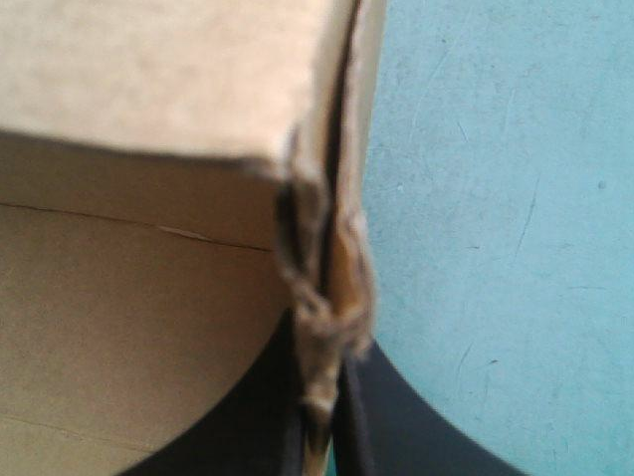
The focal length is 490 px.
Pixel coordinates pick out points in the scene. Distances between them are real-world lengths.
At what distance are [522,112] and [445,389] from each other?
151 mm

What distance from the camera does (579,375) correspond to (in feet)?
0.778

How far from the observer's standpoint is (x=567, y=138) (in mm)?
261

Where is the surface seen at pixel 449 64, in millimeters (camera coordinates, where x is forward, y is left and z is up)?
(274, -74, 98)

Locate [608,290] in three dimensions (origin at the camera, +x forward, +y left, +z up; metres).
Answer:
(0.244, -0.143, -0.025)

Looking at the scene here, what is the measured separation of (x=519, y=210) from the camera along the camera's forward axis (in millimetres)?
255

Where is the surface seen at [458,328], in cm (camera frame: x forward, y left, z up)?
(24.4, -6.9, -4.4)

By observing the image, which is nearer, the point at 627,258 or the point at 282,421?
the point at 282,421

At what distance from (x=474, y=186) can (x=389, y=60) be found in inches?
3.41

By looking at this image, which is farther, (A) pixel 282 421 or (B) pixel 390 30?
(B) pixel 390 30

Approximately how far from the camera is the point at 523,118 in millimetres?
265

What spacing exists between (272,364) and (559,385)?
19.5 centimetres

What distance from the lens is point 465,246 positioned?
252 mm

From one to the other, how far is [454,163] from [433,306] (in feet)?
0.251

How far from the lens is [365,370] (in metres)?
0.091

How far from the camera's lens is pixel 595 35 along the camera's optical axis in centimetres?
27.3

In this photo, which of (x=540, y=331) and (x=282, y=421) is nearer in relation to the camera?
(x=282, y=421)

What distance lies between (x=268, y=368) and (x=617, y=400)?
0.213 m

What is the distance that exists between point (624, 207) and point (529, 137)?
2.28 inches

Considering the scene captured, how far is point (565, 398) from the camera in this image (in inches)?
9.28

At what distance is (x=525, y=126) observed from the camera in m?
0.264
